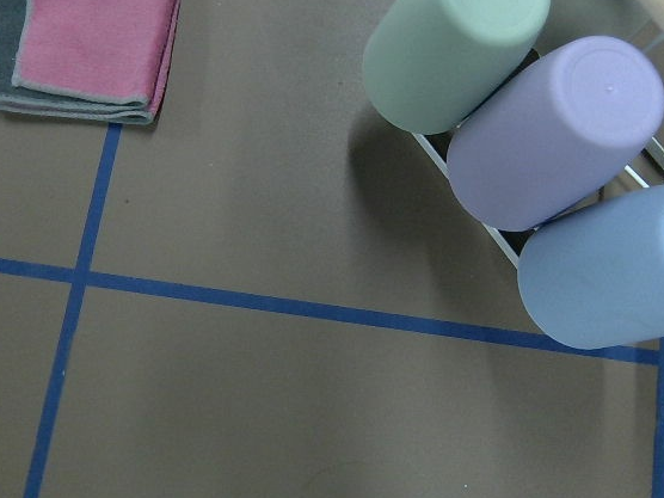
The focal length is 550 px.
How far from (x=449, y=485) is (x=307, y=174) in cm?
22.8

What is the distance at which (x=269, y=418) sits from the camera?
0.369 m

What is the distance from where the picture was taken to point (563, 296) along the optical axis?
27.6cm

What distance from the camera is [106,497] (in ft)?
1.199

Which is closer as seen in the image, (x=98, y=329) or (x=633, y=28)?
(x=633, y=28)

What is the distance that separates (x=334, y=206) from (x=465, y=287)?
10.6 cm

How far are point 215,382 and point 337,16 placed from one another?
0.910 feet

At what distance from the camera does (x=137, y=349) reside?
37.8cm

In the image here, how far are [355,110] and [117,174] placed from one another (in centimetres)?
17.6

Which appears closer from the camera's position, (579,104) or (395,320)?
(579,104)

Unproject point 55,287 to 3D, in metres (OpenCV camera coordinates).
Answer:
(-0.190, 0.026, 0.385)

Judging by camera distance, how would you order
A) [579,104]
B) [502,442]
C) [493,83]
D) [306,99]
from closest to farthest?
[579,104]
[493,83]
[502,442]
[306,99]

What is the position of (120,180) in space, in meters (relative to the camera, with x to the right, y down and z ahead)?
(-0.150, -0.048, 0.394)

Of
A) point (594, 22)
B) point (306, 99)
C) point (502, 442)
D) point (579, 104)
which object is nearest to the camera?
point (579, 104)

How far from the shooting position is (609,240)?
0.243 meters

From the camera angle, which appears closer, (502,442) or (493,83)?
(493,83)

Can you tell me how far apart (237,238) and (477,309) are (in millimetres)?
172

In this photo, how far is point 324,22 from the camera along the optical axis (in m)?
0.406

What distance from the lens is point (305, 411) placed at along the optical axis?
0.369m

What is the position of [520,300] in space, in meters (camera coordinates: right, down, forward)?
(0.128, 0.035, 0.374)

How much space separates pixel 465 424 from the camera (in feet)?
1.195

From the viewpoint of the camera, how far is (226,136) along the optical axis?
0.396m

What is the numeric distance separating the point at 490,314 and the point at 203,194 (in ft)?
0.708
